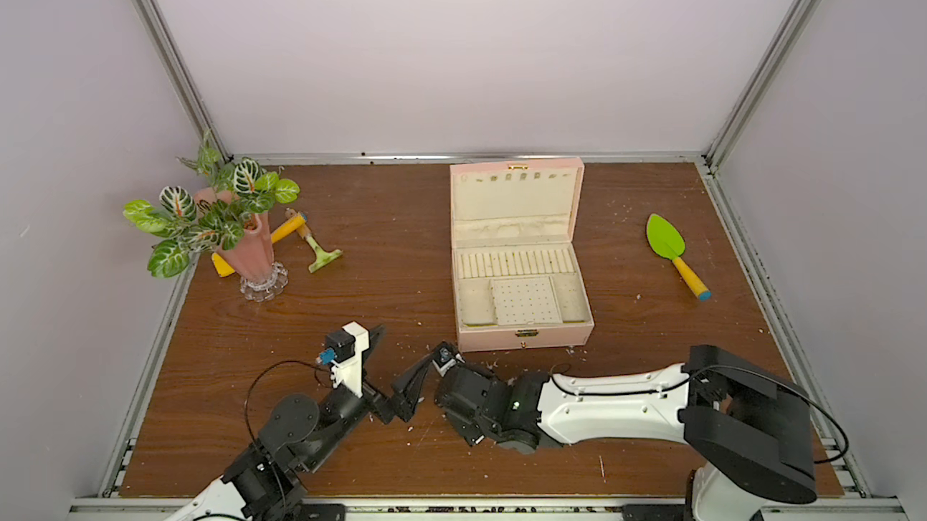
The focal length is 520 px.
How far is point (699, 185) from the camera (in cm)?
119.3
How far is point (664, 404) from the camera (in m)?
0.485
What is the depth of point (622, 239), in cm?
109.1
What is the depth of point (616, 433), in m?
0.545
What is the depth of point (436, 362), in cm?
79.3
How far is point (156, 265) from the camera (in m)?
0.724
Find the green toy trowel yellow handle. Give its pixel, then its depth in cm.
(664, 238), 109.1 cm
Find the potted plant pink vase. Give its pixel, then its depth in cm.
(228, 216), 87.4 cm
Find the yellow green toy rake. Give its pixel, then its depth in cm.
(322, 257), 105.3 cm
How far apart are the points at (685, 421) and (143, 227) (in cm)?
73.9
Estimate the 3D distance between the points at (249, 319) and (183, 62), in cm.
54.5
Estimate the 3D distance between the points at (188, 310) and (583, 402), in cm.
78.0
